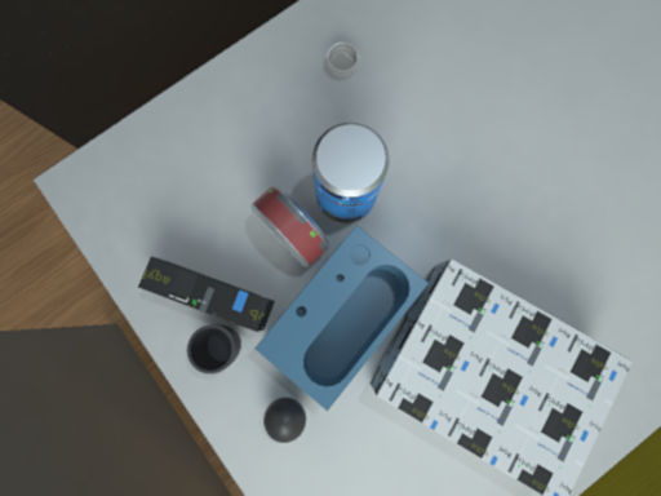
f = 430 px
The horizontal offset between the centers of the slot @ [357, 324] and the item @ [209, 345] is 140 millimetres.
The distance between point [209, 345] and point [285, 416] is 112 millimetres.
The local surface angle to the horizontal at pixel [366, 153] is 0°.
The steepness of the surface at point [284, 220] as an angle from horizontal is 1°.
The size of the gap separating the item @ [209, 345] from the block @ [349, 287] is 20 millimetres.
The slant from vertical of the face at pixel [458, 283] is 90°.
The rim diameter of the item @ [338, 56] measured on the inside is 32 millimetres.
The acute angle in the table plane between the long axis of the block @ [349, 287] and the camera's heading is 40°.
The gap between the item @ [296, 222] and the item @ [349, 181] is 22 millimetres.
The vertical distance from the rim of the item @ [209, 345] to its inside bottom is 47 millimetres.
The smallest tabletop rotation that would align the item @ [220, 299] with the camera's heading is 70°.
